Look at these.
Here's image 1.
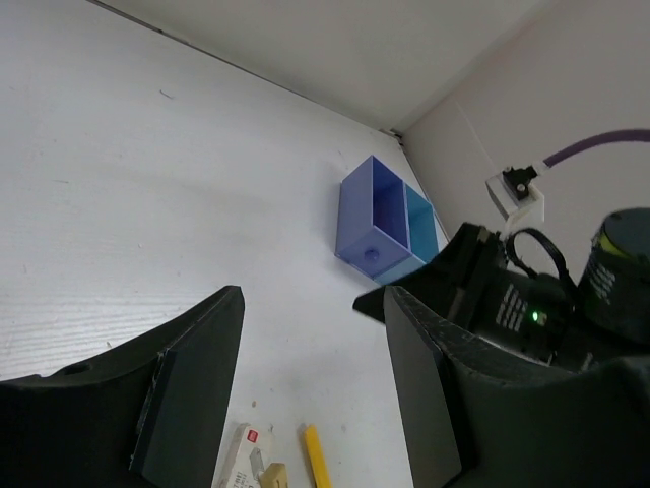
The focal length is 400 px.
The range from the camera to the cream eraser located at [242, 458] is 12.0 inches.
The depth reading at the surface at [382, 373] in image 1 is 19.2 inches.
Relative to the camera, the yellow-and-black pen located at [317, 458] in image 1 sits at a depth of 14.1 inches.
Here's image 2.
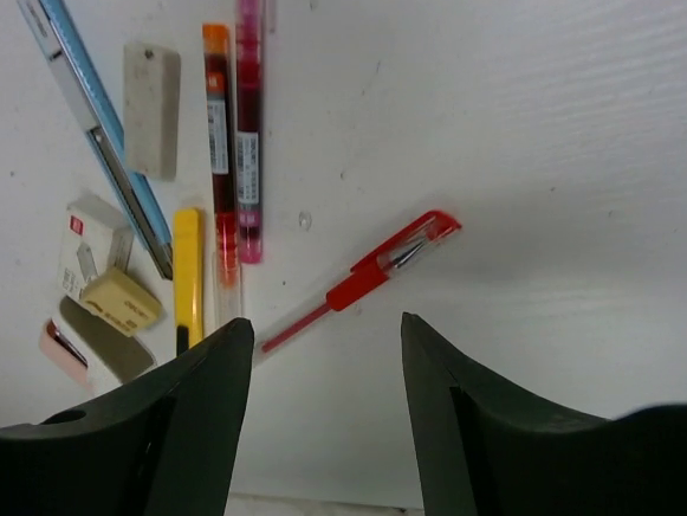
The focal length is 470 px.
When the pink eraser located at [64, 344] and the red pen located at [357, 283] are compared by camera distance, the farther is the pink eraser.
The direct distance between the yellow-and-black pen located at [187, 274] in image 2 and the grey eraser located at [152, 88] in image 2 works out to 3.4 inches.
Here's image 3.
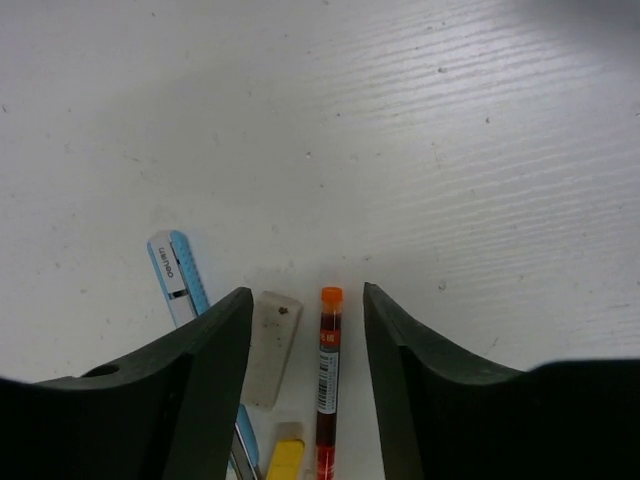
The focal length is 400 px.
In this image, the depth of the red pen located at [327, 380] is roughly 7.1 inches.
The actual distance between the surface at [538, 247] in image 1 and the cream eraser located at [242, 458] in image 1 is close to 27.3 inches.
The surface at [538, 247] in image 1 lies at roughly 30.5 inches from the camera.
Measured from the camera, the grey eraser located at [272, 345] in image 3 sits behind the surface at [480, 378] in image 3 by 4.5 inches.
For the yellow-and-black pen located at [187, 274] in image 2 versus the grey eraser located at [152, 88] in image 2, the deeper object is the yellow-and-black pen.
